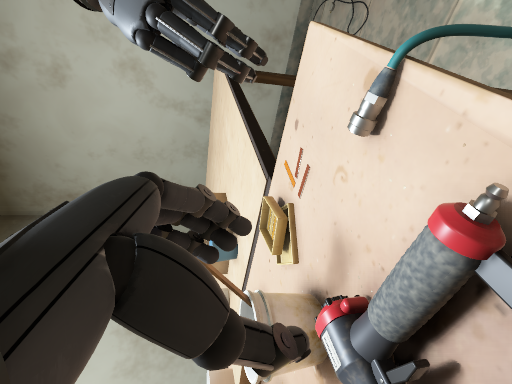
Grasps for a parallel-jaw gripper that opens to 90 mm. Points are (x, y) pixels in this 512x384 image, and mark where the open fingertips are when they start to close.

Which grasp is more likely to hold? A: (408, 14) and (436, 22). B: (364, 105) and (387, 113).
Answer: B

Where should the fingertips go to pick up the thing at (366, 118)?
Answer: [[365, 89], [401, 102]]

